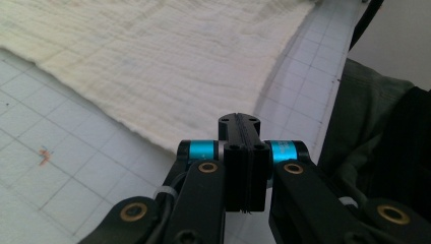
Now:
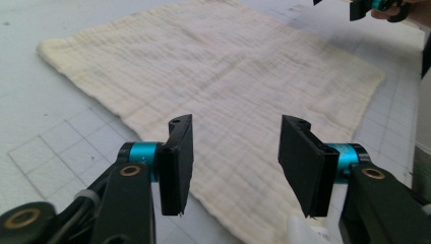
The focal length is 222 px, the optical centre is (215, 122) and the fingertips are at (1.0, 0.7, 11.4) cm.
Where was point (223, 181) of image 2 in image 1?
[147, 102]
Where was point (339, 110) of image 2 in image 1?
[272, 28]
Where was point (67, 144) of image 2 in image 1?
out of view
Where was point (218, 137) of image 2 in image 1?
[142, 68]
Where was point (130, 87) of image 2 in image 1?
[47, 35]
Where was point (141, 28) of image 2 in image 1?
out of view
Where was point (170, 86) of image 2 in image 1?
[92, 30]
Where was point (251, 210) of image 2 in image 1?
[175, 119]
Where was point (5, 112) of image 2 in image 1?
out of view
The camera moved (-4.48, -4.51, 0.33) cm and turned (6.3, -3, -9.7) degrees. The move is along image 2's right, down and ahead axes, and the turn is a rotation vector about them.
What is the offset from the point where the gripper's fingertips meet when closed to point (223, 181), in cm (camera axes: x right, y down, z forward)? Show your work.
Same point in image 1: (147, 102)
Lens distortion: small
Without the rotation = (147, 102) rotated by (-6.3, 3, 9.7) degrees = (162, 117)
Disparity in y = 117 - 181 = -64 px
Pixels from centre = 117 - 122 = -5 px
Depth = (focal length * move down - pixels from centre * move ahead) / disparity = (222 * (-4.51) - (-5) * 0.33) / (-64) = (-1001.22 - (-1.65)) / (-64) = -999.57 / (-64) = 15.6 cm
Right of the camera = (x - centre x) * depth / focal length = (223 - 215) * 15.6 / 222 = 0.6 cm
Down from the camera = (y - centre y) * depth / focal length = (181 - 122) * 15.6 / 222 = 4.1 cm
Offset = (right, down, depth) - fingertips = (0.6, 4.1, 15.6) - (1.0, 0.7, 11.4) = (-0.4, 3.4, 4.2) cm
Between the fingers? no
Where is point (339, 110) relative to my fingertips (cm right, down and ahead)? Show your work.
Same point in image 1: (272, 28)
Lens distortion: small
Without the rotation = (272, 28) rotated by (-6.3, 3, 9.7) degrees = (295, 66)
Disparity in x = 295 - 339 = -44 px
Pixels from centre = 295 - 215 = 80 px
Depth = (focal length * move right - pixels from centre * move ahead) / disparity = (222 * (-4.48) - 80 * 0.33) / (-44) = (-994.56 - 26.4) / (-44) = -1020.96 / (-44) = 23.2 cm
Right of the camera = (x - centre x) * depth / focal length = (339 - 215) * 23.2 / 222 = 13.0 cm
Down from the camera = (y - centre y) * depth / focal length = (110 - 122) * 23.2 / 222 = -1.3 cm
Offset = (right, down, depth) - fingertips = (13.0, -1.3, 23.2) - (1.0, 0.7, 11.4) = (12.0, -2.0, 11.8) cm
Between the fingers? no
